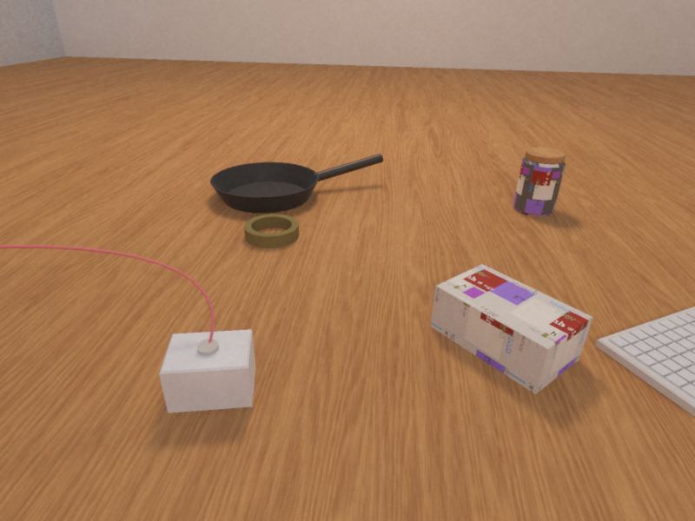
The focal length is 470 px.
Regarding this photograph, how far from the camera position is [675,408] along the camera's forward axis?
0.524 m

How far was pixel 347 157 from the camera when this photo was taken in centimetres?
135.5

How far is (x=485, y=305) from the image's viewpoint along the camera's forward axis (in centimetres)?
57.8

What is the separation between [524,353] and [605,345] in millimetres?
146

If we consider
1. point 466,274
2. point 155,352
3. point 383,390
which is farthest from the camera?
point 466,274

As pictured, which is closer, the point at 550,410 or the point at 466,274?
the point at 550,410

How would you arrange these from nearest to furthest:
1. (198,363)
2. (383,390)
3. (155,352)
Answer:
(198,363) < (383,390) < (155,352)

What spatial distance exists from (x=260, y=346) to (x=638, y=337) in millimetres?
492

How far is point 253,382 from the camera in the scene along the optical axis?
0.533 metres

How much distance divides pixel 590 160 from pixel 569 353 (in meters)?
1.016

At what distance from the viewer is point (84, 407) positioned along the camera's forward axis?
1.674 ft

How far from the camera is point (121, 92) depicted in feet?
7.326

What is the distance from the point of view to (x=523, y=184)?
98.2 cm

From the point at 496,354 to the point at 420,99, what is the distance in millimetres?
1868

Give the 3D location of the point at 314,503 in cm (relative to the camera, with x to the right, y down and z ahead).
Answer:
(-3.0, 21.7, 41.7)

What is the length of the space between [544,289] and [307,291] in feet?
1.227

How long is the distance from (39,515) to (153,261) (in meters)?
0.249

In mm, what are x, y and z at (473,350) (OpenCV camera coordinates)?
(160, 115, 597)

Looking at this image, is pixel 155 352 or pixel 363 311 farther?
pixel 363 311

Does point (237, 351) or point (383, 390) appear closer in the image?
point (237, 351)

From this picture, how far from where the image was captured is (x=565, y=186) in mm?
1170

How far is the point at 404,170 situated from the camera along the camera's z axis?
125.8 centimetres

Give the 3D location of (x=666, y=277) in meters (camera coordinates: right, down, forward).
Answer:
(0.532, 0.028, 0.780)
